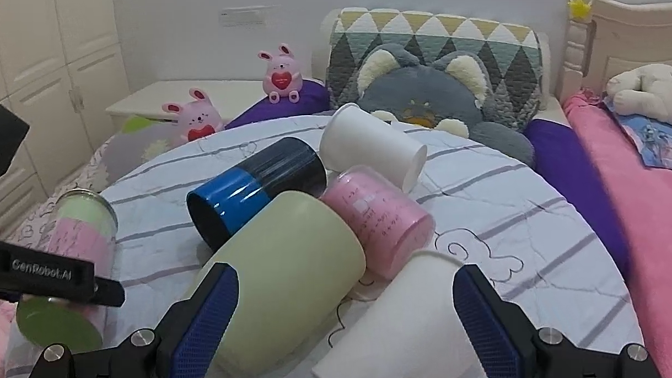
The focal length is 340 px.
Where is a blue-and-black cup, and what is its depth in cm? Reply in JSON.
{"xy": [257, 189], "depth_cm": 24.2}
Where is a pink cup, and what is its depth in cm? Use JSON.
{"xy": [378, 222], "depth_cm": 21.2}
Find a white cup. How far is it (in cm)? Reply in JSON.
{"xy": [400, 349], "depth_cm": 13.3}
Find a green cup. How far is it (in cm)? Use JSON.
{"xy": [284, 277], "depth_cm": 16.6}
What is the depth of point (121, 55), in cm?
157.5
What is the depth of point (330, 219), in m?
0.189
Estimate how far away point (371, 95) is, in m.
0.886
